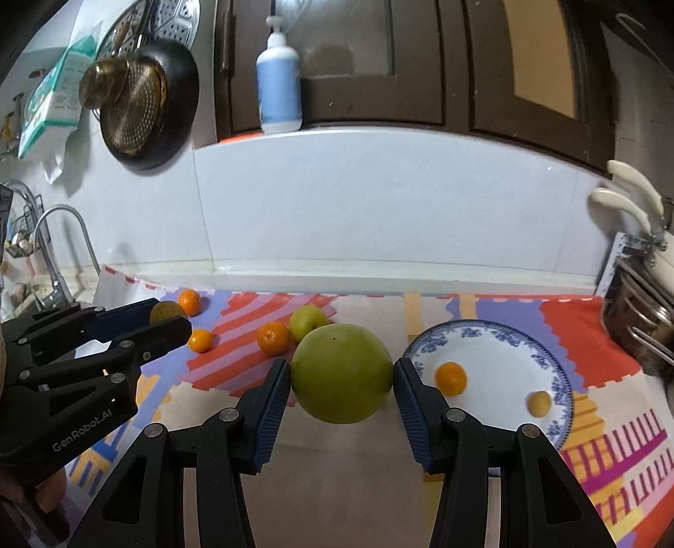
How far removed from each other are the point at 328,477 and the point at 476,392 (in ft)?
0.570

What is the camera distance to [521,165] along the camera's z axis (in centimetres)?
28.4

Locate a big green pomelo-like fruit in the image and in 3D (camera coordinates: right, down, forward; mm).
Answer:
[341,379], at (2, 41, 99)

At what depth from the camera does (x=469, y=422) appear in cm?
6.3

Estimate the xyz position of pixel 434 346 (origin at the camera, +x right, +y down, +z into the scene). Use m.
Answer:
(0.117, 0.085, 0.297)

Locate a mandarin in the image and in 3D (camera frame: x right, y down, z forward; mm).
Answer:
[273, 338], at (-72, 73, 294)

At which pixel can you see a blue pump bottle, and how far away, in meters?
(279, 86), 0.285 meters

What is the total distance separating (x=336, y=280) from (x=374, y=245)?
76 millimetres

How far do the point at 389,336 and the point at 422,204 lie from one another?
17.9 cm

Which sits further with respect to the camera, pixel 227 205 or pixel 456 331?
pixel 227 205

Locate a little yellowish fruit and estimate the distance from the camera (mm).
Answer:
(539, 403), 188 mm

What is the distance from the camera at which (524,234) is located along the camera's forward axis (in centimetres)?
33.2

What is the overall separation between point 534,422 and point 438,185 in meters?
0.307

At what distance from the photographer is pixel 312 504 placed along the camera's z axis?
152 millimetres

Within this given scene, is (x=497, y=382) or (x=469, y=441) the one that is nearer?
(x=469, y=441)

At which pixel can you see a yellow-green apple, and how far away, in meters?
(306, 321), 0.303 meters

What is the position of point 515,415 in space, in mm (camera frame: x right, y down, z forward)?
(186, 142, 202)

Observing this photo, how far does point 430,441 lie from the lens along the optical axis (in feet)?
0.200

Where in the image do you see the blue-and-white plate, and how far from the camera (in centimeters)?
(550, 375), 22.8 centimeters

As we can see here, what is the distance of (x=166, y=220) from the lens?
0.389m

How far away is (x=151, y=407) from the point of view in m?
0.224

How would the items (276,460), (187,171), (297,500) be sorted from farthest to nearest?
(187,171) > (276,460) > (297,500)

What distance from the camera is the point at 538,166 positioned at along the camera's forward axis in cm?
27.9
